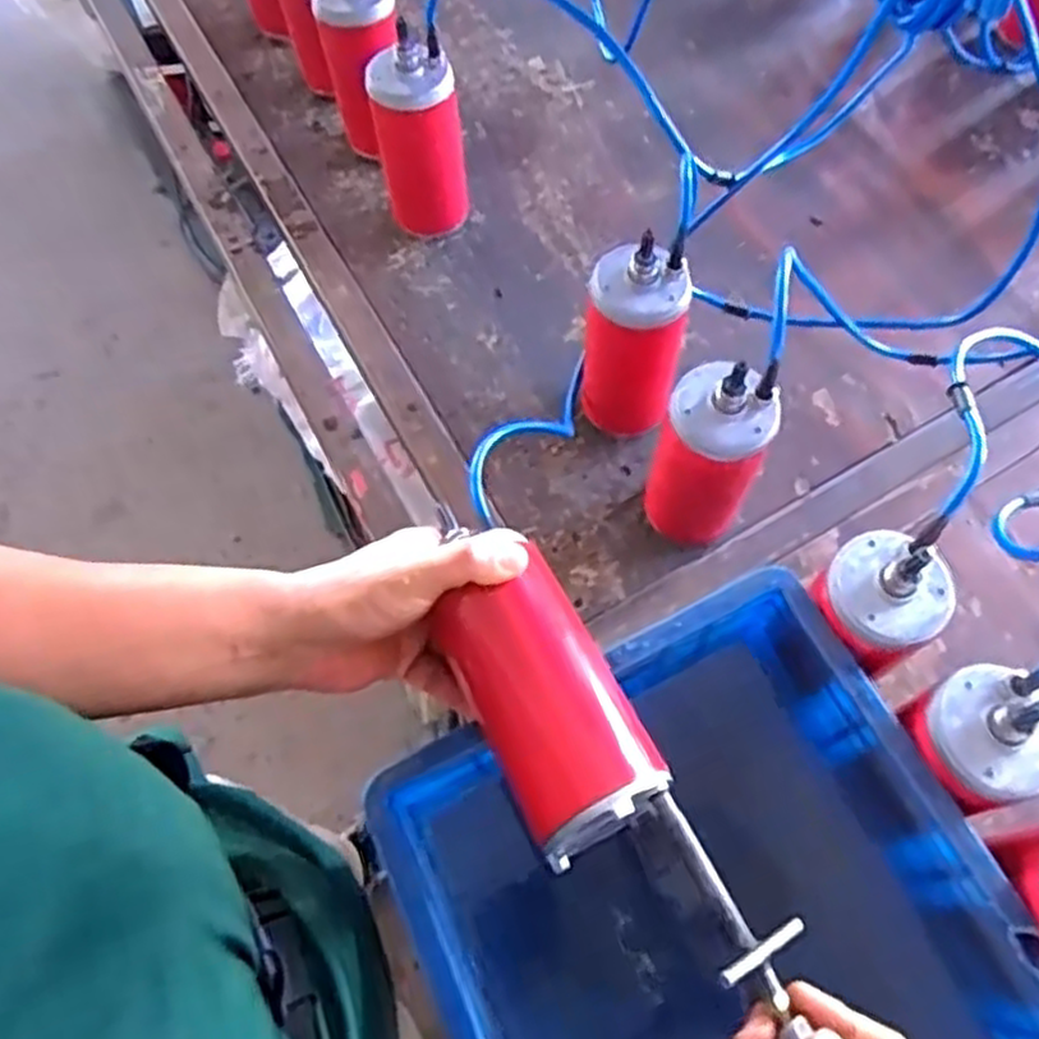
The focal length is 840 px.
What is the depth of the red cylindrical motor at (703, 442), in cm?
63.6
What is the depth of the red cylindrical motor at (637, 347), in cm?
68.2
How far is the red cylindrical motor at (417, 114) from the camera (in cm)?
79.6
